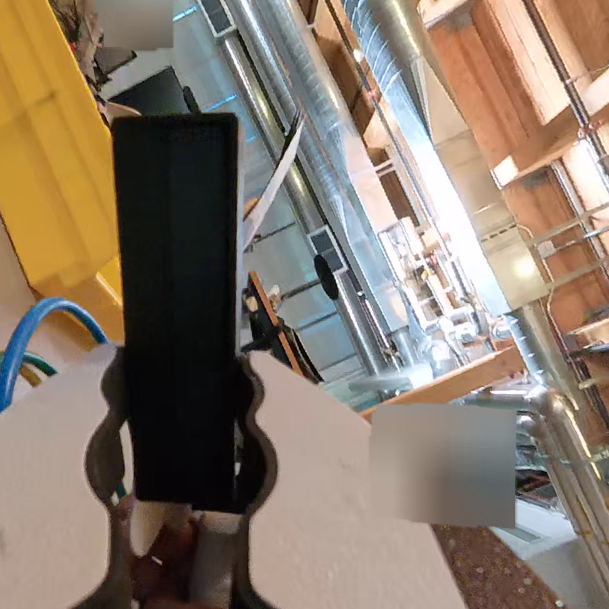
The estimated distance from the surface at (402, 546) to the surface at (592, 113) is 12.4 ft.
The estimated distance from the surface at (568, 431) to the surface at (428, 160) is 6.3 ft.
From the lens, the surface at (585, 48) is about 13.1 ft away.
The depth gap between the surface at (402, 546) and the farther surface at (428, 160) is 13.7 ft.
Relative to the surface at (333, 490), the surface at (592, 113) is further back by 11.2 ft.
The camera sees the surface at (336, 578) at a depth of 0.2 ft.
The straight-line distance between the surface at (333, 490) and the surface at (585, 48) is 14.5 ft.
